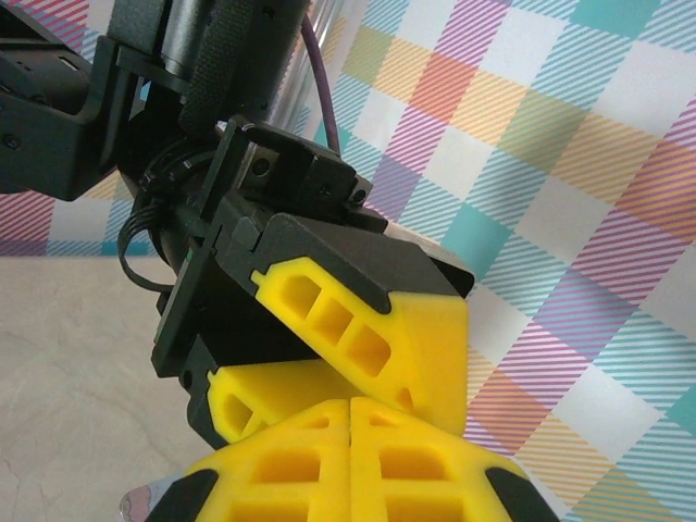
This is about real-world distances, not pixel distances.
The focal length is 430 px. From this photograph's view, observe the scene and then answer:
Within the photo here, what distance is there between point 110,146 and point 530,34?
1.957 feet

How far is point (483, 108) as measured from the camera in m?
0.62

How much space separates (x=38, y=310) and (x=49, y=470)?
9.61 inches

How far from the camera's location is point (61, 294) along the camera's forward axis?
0.61 m

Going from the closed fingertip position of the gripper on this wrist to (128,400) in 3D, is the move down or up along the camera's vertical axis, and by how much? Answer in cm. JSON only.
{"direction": "down", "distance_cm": 12.9}

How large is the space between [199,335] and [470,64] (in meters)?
0.64

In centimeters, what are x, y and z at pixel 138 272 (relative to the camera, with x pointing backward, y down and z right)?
(-72.9, 1.7, -35.0)

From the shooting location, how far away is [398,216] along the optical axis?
72.4 centimetres

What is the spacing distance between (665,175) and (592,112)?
116 millimetres

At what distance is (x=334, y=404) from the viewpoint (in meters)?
0.09

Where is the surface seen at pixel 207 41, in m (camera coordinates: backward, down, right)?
(-0.161, -0.084, -0.052)

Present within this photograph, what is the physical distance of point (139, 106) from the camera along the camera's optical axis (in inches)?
7.87

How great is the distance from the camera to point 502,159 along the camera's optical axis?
0.61m

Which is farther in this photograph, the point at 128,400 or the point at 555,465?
the point at 555,465

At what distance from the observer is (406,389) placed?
10.0 cm

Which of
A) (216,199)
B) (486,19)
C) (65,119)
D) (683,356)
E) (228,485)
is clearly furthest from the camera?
(486,19)

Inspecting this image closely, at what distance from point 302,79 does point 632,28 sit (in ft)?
1.80

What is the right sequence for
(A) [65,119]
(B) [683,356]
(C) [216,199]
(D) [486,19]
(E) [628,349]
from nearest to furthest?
(C) [216,199] < (A) [65,119] < (B) [683,356] < (E) [628,349] < (D) [486,19]

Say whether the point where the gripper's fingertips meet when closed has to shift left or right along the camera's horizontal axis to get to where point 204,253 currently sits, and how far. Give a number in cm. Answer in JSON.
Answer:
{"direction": "left", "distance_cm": 4.3}

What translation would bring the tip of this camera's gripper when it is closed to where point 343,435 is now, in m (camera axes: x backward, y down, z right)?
(0.018, -0.005, -0.001)

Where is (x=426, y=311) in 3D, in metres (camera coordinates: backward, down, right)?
(-0.103, 0.012, 0.020)

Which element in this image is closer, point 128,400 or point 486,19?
point 128,400

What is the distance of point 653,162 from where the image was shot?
0.49m

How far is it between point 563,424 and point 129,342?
0.59 m

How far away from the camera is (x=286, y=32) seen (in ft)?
0.57

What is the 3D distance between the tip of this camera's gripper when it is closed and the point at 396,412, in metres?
0.01
